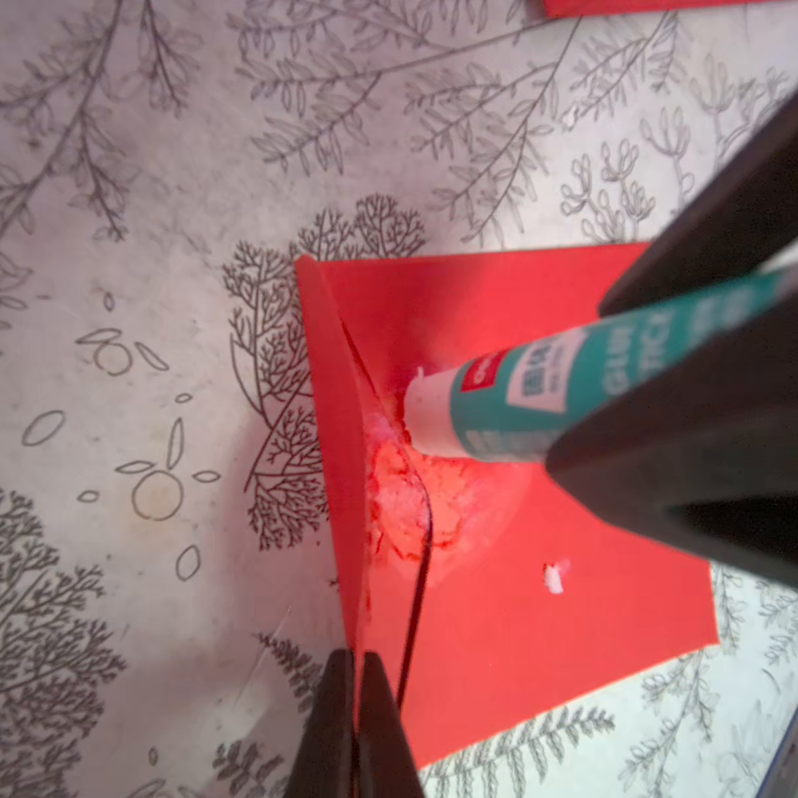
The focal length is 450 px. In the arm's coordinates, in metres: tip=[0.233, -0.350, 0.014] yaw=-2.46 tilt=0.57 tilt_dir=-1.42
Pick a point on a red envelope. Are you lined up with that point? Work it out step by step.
Red envelope: at (513, 650)
Going straight down, the gripper lands at: (361, 657)
Offset right in the picture ≈ 0.037 m
Offset up in the picture ≈ -0.003 m
Picture right, in the arm's axes = (cos(yaw), sin(yaw)) = (cos(-2.46), sin(-2.46)) = (-0.777, -0.630)
Picture up, in the arm's axes = (-sin(yaw), cos(yaw)) = (0.630, -0.777)
Move = offset right · picture right + offset up · picture up = 0.037 · (-0.777, -0.630) + (-0.003) · (0.630, -0.777) = (-0.031, -0.021) m
New position = tip + move = (0.233, -0.350) + (-0.031, -0.021) = (0.202, -0.371) m
Distance to move = √((-0.031)² + (-0.021)²) = 0.037 m
Lined up (within 0.02 m)? 0.037 ≥ 0.02, so no
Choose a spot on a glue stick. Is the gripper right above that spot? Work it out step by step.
Glue stick: at (495, 408)
Going straight down, the gripper lands at: (361, 657)
Offset right in the picture ≈ 0.010 m
Offset up in the picture ≈ 0.051 m
Picture right, in the arm's axes = (cos(yaw), sin(yaw)) = (cos(-2.46), sin(-2.46)) = (-0.777, -0.630)
Picture up, in the arm's axes = (-sin(yaw), cos(yaw)) = (0.630, -0.777)
Move = offset right · picture right + offset up · picture up = 0.010 · (-0.777, -0.630) + 0.051 · (0.630, -0.777) = (0.024, -0.046) m
New position = tip + move = (0.233, -0.350) + (0.024, -0.046) = (0.257, -0.396) m
Distance to move = √(0.024² + (-0.046)²) = 0.052 m
Lined up (within 0.02 m)? 0.052 ≥ 0.02, so no
